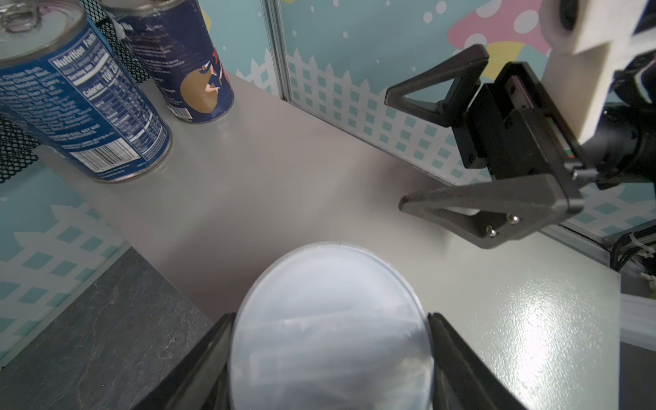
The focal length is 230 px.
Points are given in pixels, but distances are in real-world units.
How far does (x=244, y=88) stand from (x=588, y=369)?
40.4 cm

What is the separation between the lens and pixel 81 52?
0.506 ft

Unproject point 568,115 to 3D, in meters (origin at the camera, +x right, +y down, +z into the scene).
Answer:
(0.145, -0.047, 0.141)

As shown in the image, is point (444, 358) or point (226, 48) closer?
point (444, 358)

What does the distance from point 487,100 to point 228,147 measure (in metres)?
0.248

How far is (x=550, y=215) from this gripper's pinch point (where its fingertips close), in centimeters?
12.8

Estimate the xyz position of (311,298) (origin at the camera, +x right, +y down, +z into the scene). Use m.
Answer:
(-0.008, 0.034, 0.083)

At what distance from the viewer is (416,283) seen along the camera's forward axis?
0.184 m

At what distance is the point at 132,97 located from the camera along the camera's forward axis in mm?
194

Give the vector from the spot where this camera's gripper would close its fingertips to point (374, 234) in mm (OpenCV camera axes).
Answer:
(38, -21, 108)

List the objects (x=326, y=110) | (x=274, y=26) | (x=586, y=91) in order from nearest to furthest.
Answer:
1. (x=586, y=91)
2. (x=274, y=26)
3. (x=326, y=110)

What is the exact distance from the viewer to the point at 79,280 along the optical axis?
20.66 inches

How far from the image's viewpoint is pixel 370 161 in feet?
0.795

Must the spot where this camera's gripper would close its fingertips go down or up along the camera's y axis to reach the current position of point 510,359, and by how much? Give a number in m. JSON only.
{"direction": "down", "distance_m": 0.056}

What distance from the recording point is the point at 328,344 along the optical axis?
79 millimetres

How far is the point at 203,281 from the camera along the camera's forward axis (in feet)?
0.598

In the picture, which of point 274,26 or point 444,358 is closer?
point 444,358

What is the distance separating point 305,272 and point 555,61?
192 mm

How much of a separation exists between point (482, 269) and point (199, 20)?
1.039ft

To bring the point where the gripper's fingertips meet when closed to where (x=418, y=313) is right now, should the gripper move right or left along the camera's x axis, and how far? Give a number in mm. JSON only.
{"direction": "right", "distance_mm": 32}

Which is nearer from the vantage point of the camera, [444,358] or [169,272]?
[444,358]

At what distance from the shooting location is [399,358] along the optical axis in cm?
7.7

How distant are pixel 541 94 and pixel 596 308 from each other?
0.161 m

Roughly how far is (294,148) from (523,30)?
453 millimetres

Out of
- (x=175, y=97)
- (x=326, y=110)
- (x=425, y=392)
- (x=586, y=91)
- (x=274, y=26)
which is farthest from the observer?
(x=326, y=110)

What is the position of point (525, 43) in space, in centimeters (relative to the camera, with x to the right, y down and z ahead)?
(34.1, -25.4, 40.4)

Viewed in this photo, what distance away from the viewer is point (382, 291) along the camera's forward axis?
86mm
